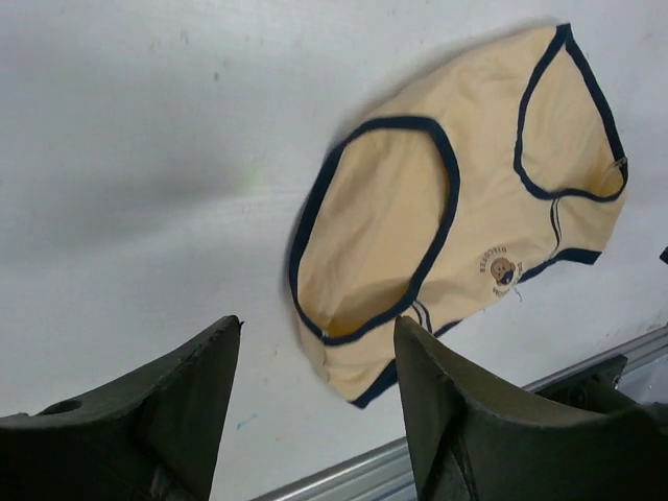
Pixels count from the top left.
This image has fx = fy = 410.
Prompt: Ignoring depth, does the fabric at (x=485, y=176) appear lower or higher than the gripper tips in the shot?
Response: Higher.

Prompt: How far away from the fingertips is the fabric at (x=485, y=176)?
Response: 19.1 cm.

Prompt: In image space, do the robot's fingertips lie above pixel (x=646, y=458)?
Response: Yes.

